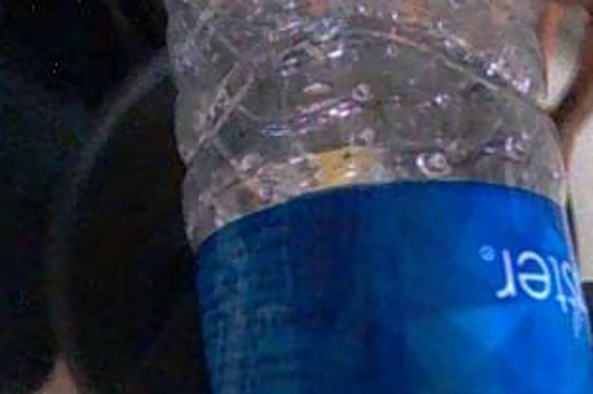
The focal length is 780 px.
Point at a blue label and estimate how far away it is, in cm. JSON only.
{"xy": [395, 328], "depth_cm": 6.5}
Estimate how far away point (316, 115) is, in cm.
7.5
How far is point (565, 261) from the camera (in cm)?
7.5
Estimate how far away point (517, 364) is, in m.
0.067
